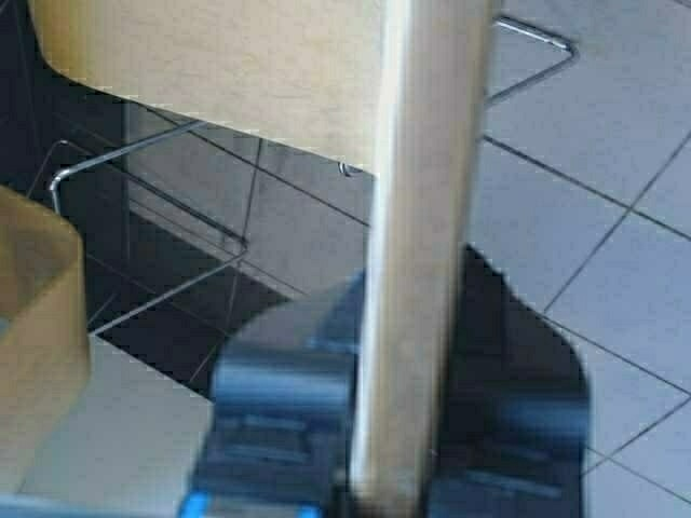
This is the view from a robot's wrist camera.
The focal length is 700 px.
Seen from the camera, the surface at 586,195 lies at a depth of 99 cm.
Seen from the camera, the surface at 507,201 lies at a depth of 104 cm.
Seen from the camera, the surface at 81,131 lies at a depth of 133 cm.
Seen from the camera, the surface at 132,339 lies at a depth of 159 cm.
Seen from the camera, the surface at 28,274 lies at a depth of 96 cm.
